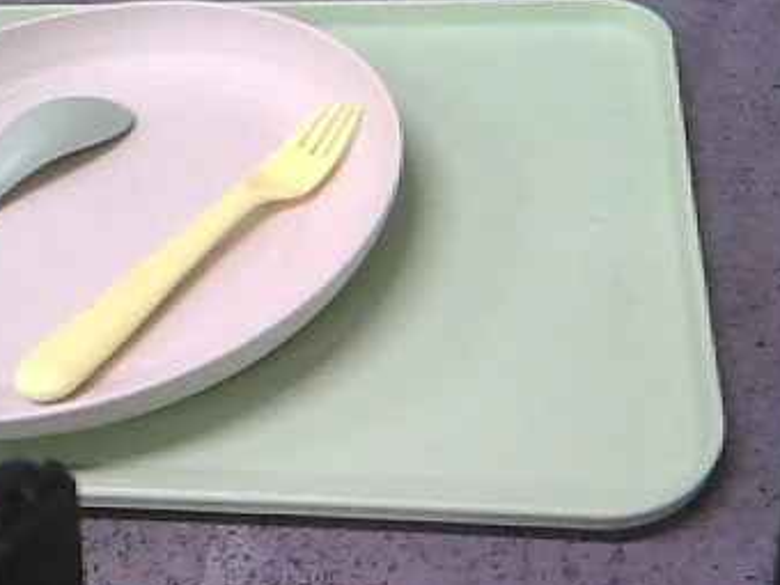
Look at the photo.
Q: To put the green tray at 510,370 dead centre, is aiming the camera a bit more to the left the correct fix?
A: no
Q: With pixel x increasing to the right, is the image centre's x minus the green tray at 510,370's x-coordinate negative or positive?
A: negative
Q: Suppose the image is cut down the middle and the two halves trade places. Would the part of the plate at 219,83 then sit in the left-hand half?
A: no
